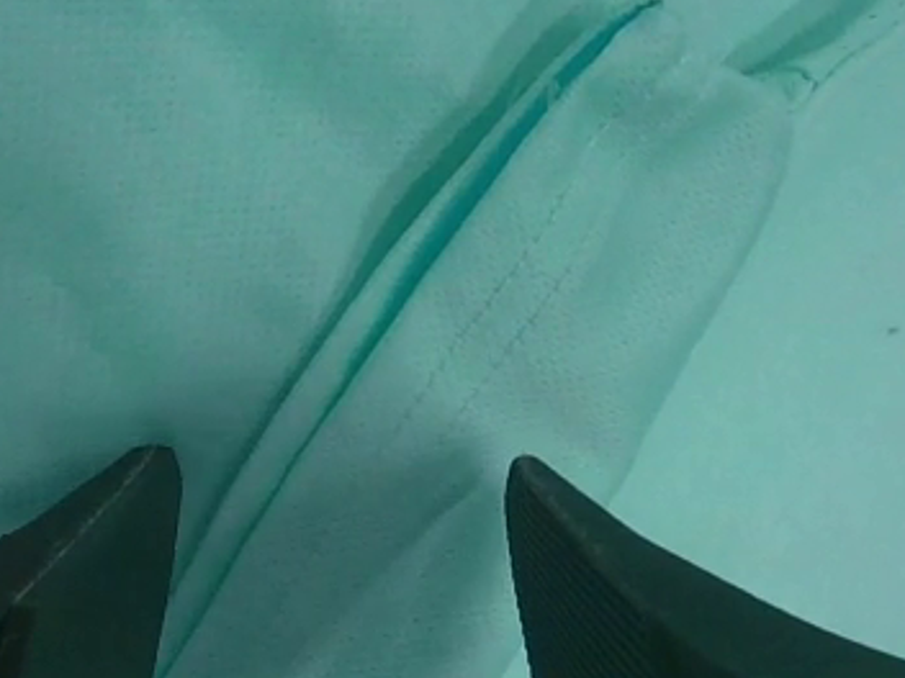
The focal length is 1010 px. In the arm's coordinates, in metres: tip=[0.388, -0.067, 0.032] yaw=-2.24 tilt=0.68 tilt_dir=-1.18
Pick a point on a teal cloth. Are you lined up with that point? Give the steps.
Teal cloth: at (338, 152)
Spot straight below the gripper: (321, 462)
Offset right in the picture ≈ 0.005 m
Offset up in the picture ≈ 0.046 m
Picture right, in the arm's axes = (cos(yaw), sin(yaw)) = (cos(-2.24), sin(-2.24)) = (-0.620, -0.784)
Picture up, in the arm's axes = (-sin(yaw), cos(yaw)) = (0.784, -0.620)
Move = offset right × picture right + offset up × picture up = 0.005 × (-0.620, -0.784) + 0.046 × (0.784, -0.620) = (0.033, -0.032) m
New position = tip + move = (0.388, -0.067) + (0.033, -0.032) = (0.421, -0.099) m
Distance to move = √(0.033² + (-0.032)²) = 0.046 m
Lined up (within 0.02 m)? 0.046 ≥ 0.02, so no
